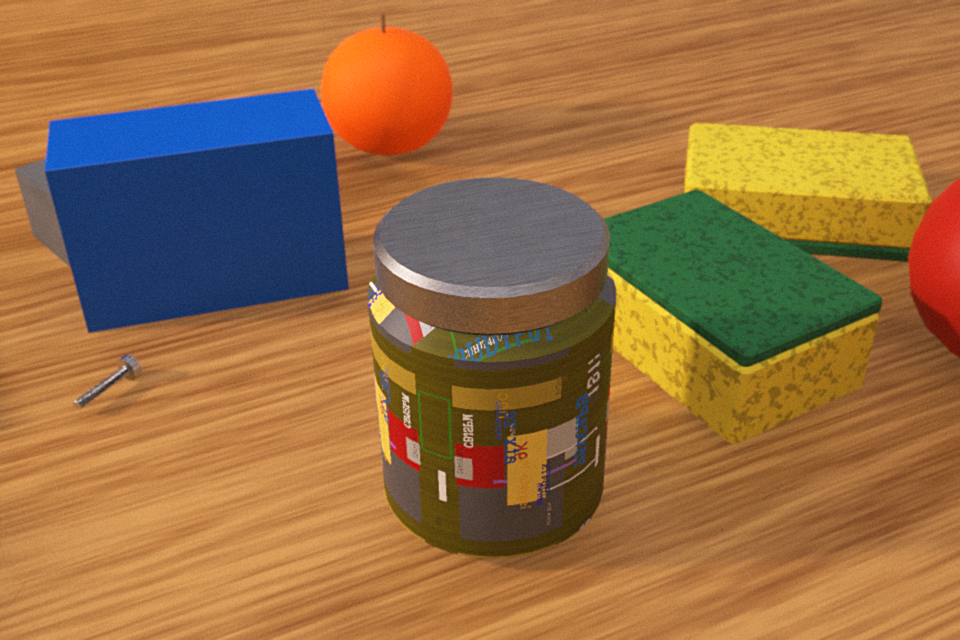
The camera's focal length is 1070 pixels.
What's farther from the viewpoint: the sponge located at [734, 315] or the jar located at [492, 363]? Answer in JSON. Answer: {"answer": "sponge"}
From this vantage point, how far off is the bolt located at [124, 370]? Report lengths in inches. Answer in JSON. Answer: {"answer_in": 15.7}
From this vantage point, how far off is the spot at pixel [798, 116]? Report lengths in inches. Answer in JSON. Answer: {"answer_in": 23.6}
Based on this photo, what's the distance between the sponge located at [734, 315] and the spot at pixel [96, 349]? Report lengths in inches. Answer in JSON. Answer: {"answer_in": 9.7}
